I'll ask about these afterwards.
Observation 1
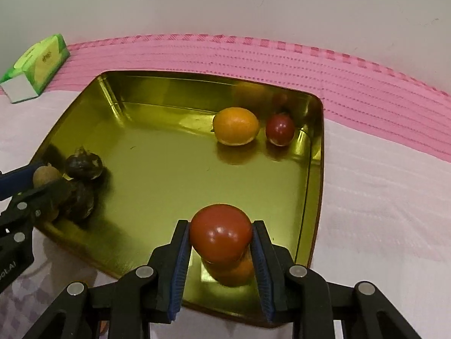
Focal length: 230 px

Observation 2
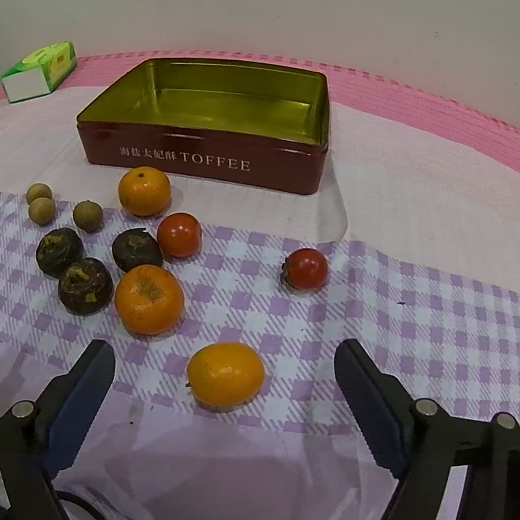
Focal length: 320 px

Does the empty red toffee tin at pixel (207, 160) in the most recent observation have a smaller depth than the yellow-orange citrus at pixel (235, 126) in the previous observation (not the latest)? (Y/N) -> N
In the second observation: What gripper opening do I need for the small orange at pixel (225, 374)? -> about 0.04 m
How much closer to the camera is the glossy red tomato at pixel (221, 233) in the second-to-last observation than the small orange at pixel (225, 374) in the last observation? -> 0.05 m
